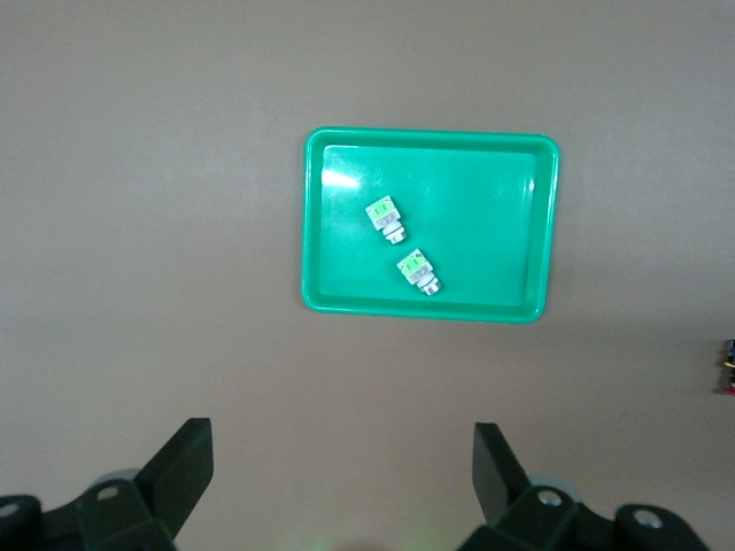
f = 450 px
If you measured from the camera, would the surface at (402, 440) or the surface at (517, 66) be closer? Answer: surface at (517, 66)
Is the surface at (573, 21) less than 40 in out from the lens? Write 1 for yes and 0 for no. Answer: 1
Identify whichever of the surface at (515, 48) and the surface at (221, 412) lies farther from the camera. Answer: surface at (221, 412)
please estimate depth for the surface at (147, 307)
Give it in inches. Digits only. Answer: 26.3
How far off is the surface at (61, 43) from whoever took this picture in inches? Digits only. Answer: 24.2
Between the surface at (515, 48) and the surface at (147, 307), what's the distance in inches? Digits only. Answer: 25.0
